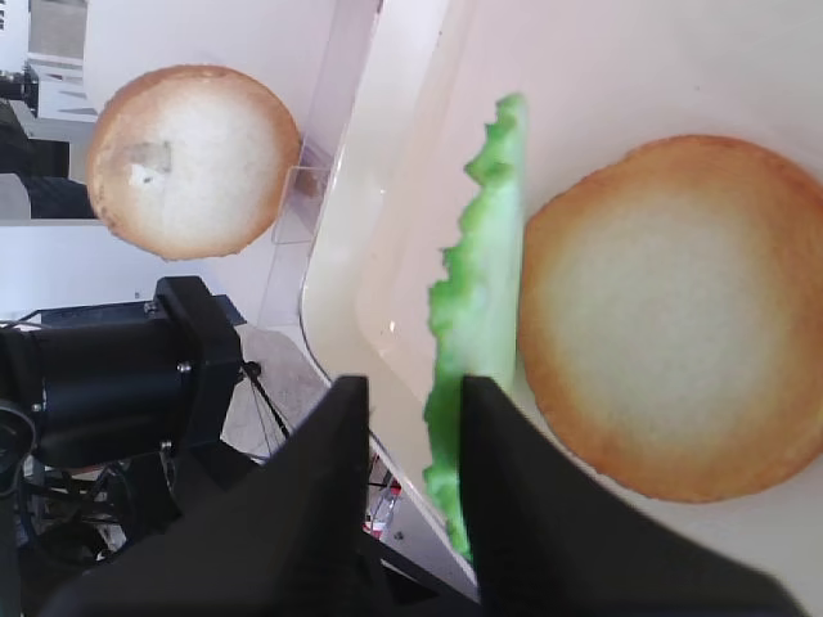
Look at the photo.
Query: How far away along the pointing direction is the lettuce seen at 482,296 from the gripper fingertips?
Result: 1.0cm
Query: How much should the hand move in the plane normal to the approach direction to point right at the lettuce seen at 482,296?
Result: 1.4cm right, 2.1cm up
